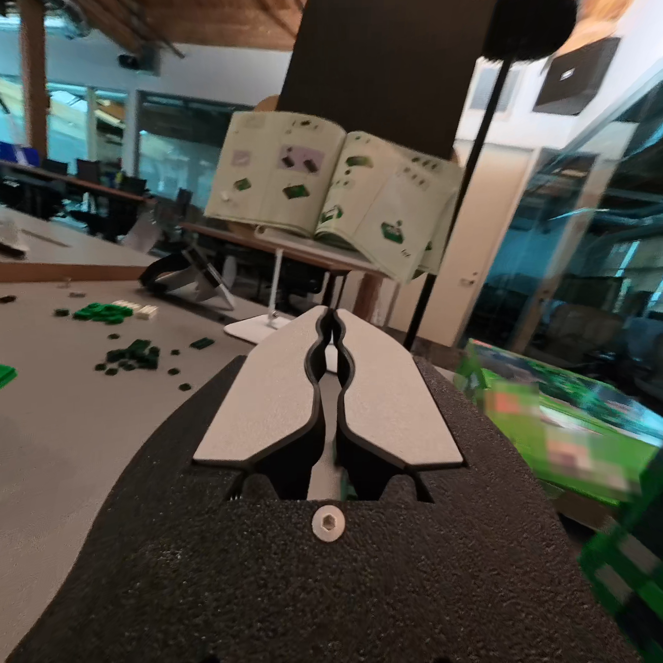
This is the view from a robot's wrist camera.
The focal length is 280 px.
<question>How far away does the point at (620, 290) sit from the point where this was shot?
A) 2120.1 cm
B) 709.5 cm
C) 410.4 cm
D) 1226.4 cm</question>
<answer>C) 410.4 cm</answer>
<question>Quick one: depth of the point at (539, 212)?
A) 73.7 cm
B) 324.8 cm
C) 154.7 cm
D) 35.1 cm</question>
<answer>B) 324.8 cm</answer>
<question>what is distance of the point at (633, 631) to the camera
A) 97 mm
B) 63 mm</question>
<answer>A) 97 mm</answer>
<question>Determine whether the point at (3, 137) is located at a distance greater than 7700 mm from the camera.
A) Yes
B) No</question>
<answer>B) No</answer>
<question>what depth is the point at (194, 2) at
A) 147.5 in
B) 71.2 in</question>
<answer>A) 147.5 in</answer>
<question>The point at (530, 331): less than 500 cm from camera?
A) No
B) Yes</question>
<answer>B) Yes</answer>
